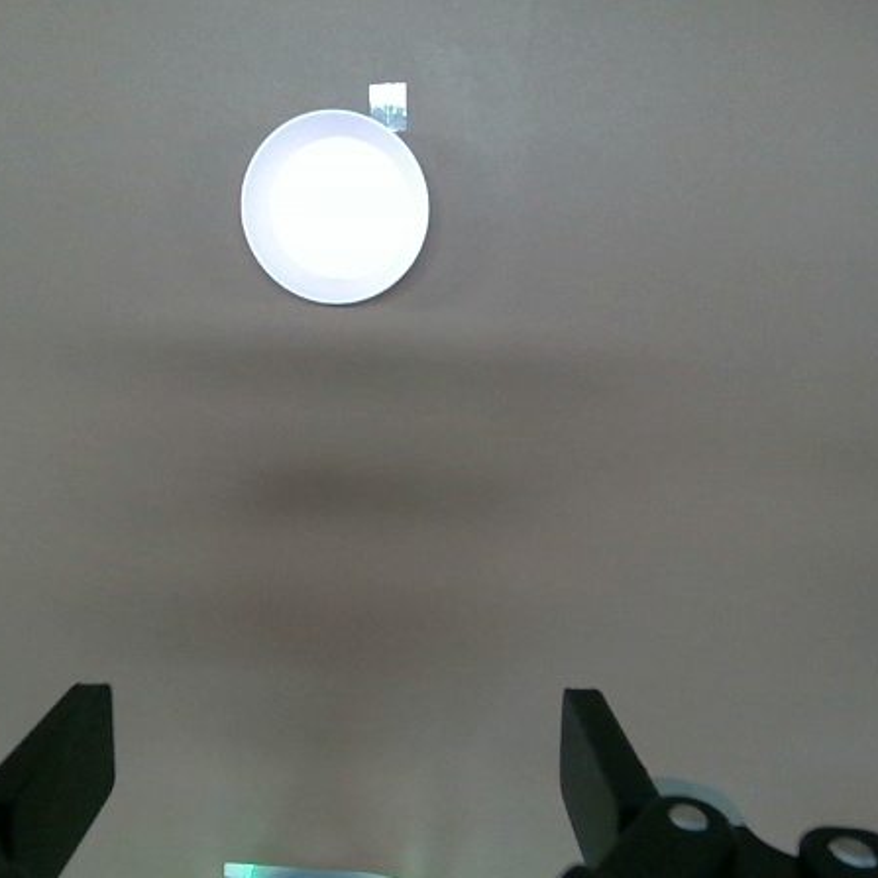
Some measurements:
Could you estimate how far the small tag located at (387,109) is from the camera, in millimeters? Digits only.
504
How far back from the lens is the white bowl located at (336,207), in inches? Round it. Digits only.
20
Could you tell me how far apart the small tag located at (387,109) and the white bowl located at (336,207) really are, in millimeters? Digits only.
72
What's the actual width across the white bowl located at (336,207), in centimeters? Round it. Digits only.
13
